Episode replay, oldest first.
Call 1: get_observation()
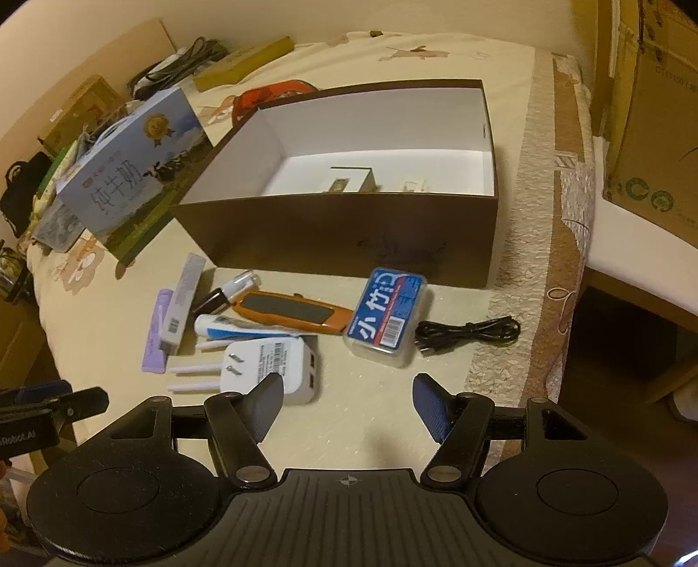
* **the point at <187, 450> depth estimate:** 275 millimeters.
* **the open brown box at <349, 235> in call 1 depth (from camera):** 296 millimeters.
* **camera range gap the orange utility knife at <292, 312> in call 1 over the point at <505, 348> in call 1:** 63 millimeters.
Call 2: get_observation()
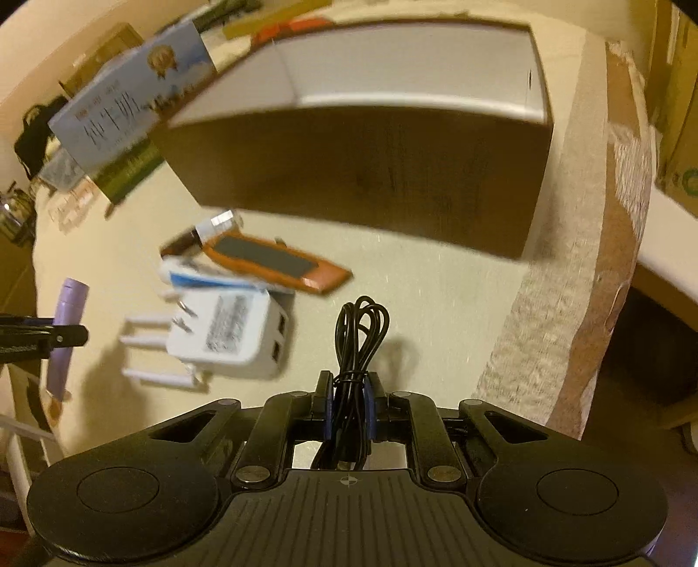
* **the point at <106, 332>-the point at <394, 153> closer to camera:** The point at <394, 153>.
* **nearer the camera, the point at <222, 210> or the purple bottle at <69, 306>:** The purple bottle at <69, 306>.
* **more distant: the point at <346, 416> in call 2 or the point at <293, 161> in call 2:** The point at <293, 161> in call 2.
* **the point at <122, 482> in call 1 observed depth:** 45 millimeters.
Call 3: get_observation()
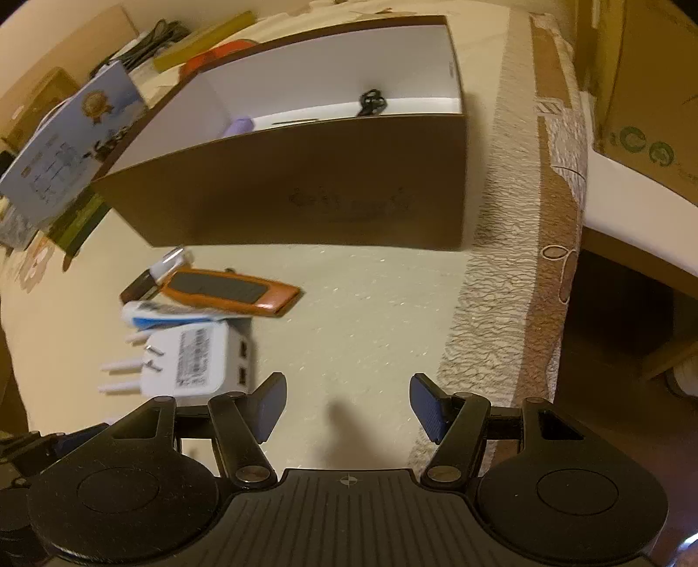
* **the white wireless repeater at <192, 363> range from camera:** 214 millimeters.
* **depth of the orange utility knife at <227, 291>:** 259 millimeters.
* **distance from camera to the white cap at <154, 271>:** 294 millimeters.
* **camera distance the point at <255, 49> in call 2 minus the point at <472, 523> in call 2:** 290 millimeters.
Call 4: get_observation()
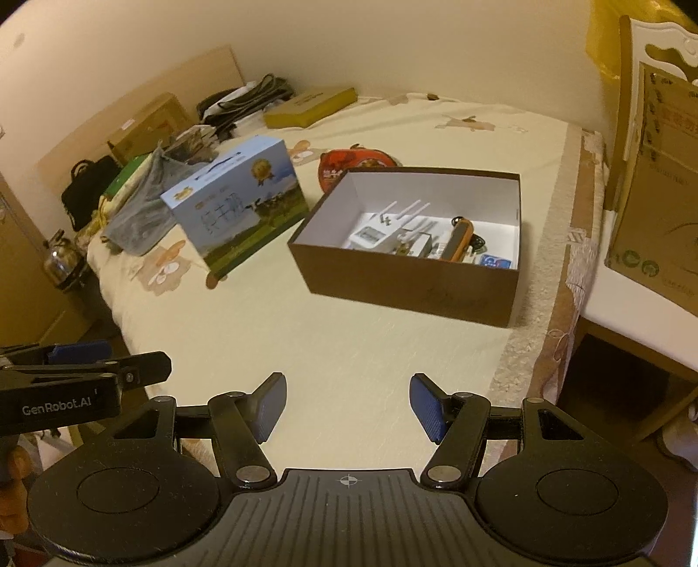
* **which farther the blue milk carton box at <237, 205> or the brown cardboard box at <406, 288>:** The blue milk carton box.
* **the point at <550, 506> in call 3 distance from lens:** 42 millimeters.
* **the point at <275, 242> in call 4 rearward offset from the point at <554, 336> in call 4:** 314 millimeters.
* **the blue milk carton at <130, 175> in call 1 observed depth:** 436 millimeters.
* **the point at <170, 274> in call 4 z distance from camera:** 774 millimeters.
